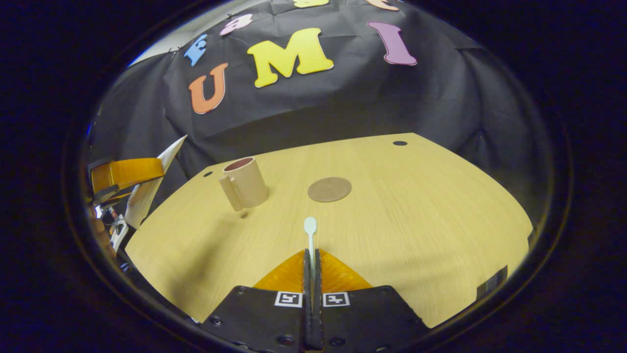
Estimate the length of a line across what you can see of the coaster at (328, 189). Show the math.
Real span ≈ 8.8 cm
Edge pixels: (308, 191), (351, 187)
Apparent span = √((351 - 308)² + (191 - 187)²) = 43 px
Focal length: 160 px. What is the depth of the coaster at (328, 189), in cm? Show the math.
Depth = focal length · real span / apparent span = 160 · 8.8 / 43 = 32.7 cm
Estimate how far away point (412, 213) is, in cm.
19.7
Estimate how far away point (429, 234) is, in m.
0.154
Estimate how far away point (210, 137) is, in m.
0.699
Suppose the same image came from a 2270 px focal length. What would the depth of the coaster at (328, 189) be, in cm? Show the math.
Depth = focal length · real span / apparent span = 2270 · 8.8 / 43 = 464.6 cm
